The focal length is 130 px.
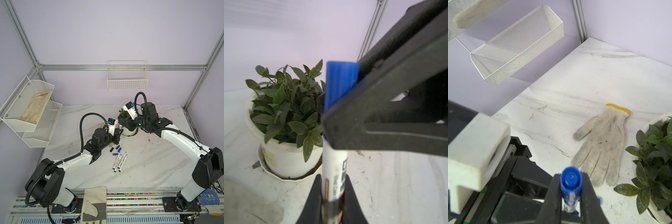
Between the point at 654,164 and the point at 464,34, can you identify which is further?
the point at 464,34

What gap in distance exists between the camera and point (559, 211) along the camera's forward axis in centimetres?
6.3

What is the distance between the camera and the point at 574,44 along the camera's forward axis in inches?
26.82

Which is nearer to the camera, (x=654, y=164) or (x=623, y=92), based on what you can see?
(x=654, y=164)

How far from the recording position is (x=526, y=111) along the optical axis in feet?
1.788

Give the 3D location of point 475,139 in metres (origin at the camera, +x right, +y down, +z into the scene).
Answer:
(-0.045, 0.014, 0.071)

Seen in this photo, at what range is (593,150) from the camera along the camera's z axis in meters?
0.342

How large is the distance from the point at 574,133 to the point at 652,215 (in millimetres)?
262

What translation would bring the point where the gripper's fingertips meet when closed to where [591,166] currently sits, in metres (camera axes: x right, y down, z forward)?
(0.077, 0.085, 0.232)

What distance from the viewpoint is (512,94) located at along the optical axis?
26.15 inches

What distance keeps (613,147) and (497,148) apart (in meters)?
0.313

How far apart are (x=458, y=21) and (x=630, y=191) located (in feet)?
1.610

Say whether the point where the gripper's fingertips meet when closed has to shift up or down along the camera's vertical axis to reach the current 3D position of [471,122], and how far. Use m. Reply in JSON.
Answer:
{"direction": "up", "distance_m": 0.042}

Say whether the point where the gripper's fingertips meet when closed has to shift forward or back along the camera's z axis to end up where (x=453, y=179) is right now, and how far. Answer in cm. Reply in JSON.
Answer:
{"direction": "back", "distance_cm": 2.3}

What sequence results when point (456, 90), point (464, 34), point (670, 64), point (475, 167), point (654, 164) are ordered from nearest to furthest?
point (475, 167) < point (654, 164) < point (670, 64) < point (464, 34) < point (456, 90)

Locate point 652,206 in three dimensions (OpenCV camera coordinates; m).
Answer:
(0.112, 0.106, 0.145)

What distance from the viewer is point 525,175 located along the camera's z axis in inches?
5.12

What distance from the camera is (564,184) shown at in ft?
0.253

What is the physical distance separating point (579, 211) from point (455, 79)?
63.7 cm

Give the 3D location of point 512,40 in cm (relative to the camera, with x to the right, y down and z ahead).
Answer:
(-18.3, -26.4, 50.5)

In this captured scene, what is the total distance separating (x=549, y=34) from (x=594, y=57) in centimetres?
22.3

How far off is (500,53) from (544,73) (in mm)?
235

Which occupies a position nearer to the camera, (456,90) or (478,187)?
(478,187)

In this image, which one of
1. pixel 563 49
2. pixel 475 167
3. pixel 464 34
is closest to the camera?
pixel 475 167

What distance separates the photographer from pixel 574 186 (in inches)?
2.91

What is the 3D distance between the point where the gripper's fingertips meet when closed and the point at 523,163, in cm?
6.0

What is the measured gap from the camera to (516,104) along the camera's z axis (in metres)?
0.596
